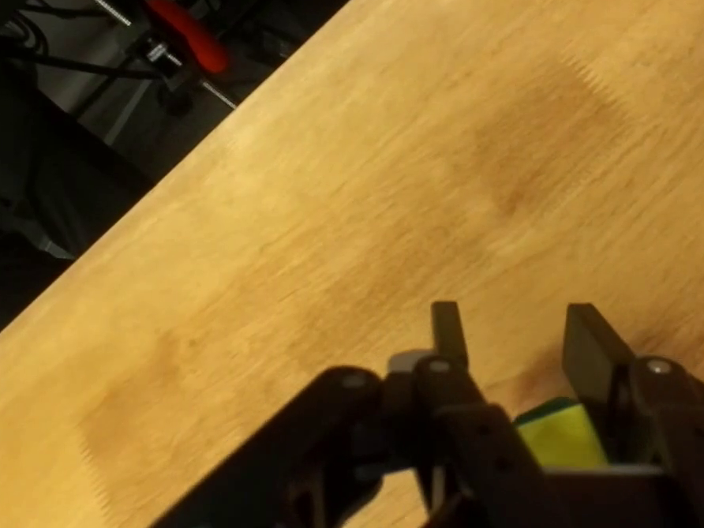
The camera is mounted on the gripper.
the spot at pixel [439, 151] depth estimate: 23.3 cm
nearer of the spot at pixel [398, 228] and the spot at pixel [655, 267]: The spot at pixel [655, 267]
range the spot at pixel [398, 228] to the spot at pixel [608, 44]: 10.5 cm
